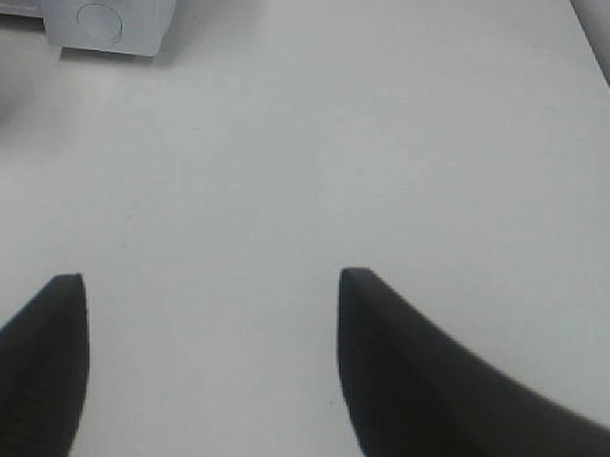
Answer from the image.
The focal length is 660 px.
Input: If we moved the round button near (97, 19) instead of the camera, which way sideways would it need to go to be horizontally centred in the photo?
Output: right
Input: Is the round button less than 0.96 in wide?
Output: no
